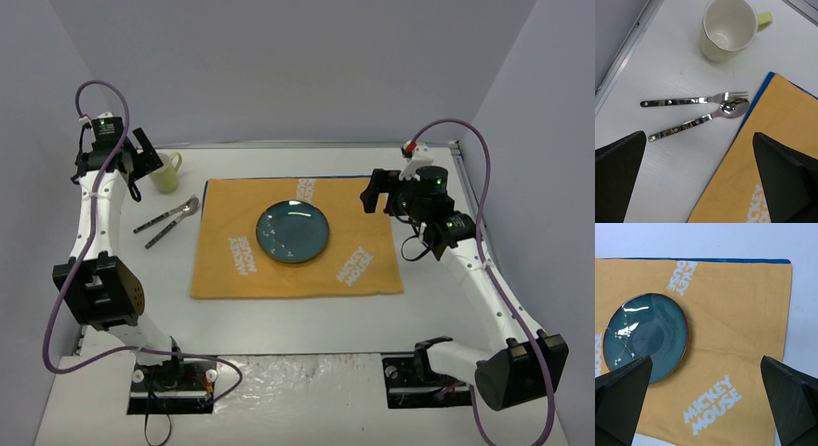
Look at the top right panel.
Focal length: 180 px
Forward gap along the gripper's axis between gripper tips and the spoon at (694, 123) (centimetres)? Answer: 13.5 centimetres from the fingertips.
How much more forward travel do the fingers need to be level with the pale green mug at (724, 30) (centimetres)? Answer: 23.5 centimetres in the pointing direction.
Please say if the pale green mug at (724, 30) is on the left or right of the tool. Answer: Going by the photo, right.
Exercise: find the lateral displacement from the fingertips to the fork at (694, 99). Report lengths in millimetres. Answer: Maybe 19 millimetres left.
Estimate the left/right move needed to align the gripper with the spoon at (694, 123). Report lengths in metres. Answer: 0.019 metres left.
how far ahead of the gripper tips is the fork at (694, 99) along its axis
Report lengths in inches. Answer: 6.8 inches in the pointing direction.
